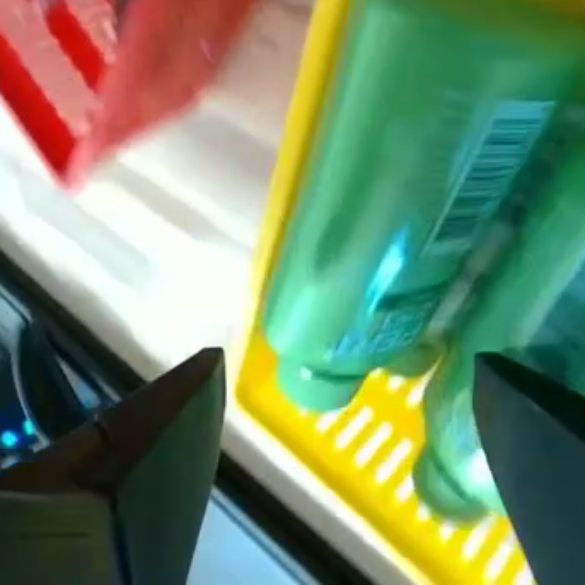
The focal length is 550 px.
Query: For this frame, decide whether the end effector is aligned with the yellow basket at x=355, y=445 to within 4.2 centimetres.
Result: yes
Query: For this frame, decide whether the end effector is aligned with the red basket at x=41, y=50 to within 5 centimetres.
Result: no
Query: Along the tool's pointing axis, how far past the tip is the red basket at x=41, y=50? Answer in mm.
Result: 73 millimetres
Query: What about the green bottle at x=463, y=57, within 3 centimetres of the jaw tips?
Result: no
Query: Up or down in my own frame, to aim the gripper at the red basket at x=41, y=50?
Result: up
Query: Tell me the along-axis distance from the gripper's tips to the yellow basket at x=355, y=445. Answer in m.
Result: 0.02 metres
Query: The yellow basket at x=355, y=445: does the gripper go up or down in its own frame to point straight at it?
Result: down
